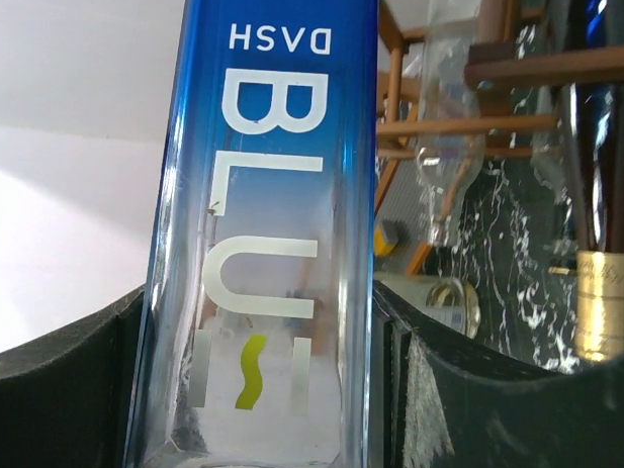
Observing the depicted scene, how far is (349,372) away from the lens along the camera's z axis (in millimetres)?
103

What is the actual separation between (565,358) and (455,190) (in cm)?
20.0

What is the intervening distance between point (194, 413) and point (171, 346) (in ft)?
0.05

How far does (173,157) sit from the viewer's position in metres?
0.12

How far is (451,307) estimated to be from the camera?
519 millimetres

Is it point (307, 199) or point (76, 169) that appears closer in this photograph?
point (307, 199)

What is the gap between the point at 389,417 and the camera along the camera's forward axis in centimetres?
9.7

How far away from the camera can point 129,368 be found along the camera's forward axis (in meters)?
0.10

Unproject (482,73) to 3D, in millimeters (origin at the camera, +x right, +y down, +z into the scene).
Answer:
(82, -77, 214)

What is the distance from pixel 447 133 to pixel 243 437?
28.2 cm

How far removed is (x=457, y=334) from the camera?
0.09m

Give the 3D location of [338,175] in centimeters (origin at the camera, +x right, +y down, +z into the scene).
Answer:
(0.7, -1.5, 11.4)

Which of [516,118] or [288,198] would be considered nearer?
[288,198]

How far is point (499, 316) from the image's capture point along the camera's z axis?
51.2 centimetres

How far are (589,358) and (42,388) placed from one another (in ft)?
0.91

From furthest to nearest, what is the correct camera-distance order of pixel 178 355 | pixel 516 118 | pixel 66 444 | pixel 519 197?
1. pixel 519 197
2. pixel 516 118
3. pixel 178 355
4. pixel 66 444

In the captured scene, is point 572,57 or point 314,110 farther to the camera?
point 572,57

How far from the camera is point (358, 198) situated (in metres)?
0.11

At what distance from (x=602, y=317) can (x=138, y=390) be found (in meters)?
0.25

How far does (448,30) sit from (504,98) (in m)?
0.14

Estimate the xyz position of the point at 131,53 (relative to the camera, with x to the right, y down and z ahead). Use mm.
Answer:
(-291, -292, 688)

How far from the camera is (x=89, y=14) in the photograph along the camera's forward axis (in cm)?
60.4

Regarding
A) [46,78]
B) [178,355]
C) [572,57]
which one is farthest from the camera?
[46,78]
